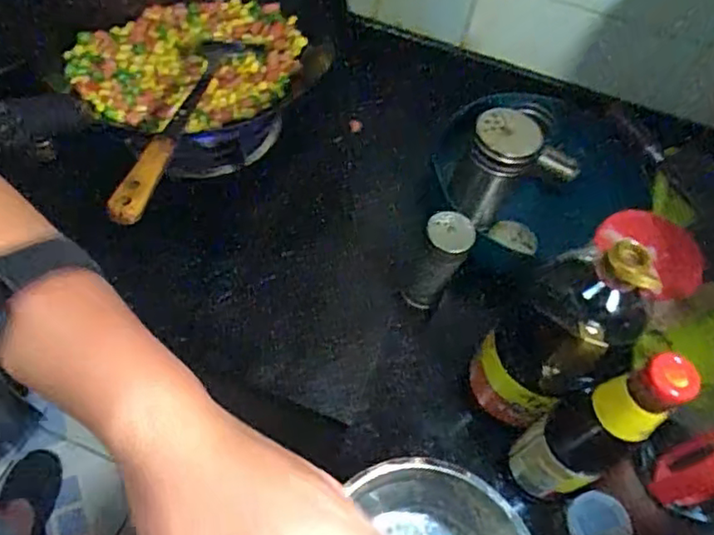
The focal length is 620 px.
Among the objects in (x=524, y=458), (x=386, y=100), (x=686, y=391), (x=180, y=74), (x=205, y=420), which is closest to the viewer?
(x=205, y=420)

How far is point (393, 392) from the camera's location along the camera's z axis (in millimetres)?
720

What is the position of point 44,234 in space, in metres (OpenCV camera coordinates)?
(-0.161, -0.017, 0.310)

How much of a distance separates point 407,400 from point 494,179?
27.5cm

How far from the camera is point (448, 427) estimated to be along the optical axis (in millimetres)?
692

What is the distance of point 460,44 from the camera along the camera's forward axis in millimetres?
929

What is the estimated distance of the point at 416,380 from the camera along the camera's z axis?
71.9 centimetres

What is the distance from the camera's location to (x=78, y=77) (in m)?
0.767

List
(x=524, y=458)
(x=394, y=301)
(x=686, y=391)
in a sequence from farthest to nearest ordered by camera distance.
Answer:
(x=394, y=301), (x=524, y=458), (x=686, y=391)

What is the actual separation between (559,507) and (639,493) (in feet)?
0.254

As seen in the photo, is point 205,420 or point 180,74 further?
point 180,74

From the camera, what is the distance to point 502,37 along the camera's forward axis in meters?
0.905

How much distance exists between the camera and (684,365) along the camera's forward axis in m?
0.453

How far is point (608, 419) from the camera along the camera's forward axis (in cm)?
52.4

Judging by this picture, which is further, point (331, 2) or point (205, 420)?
point (331, 2)

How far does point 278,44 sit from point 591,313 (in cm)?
53.8

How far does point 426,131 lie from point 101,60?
0.472 metres

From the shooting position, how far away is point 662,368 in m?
0.457

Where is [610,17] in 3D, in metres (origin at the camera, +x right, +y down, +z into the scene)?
(0.329, -0.327, 0.840)

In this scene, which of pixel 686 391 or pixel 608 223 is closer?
pixel 686 391

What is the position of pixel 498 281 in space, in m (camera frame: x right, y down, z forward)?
(0.156, 0.015, 0.705)

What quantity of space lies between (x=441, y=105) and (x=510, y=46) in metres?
0.124

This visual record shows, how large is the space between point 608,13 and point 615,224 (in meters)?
0.355
